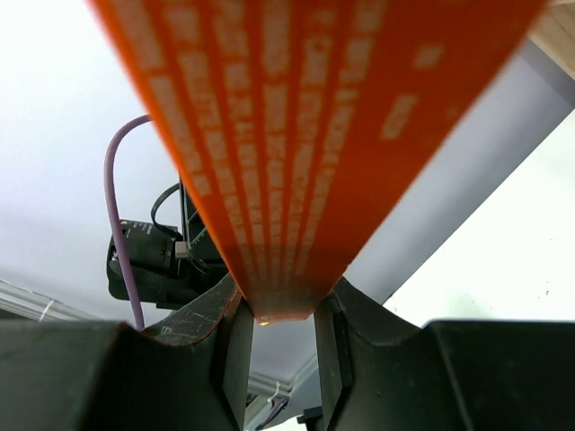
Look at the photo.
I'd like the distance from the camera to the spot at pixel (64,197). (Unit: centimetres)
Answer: 57.1 cm
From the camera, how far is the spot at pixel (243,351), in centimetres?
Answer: 10.8 cm
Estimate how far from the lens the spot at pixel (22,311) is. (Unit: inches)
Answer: 25.1 in
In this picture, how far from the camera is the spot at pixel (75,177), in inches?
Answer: 21.8 in
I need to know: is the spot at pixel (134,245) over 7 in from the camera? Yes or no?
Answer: Yes
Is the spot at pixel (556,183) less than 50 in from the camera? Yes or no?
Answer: Yes
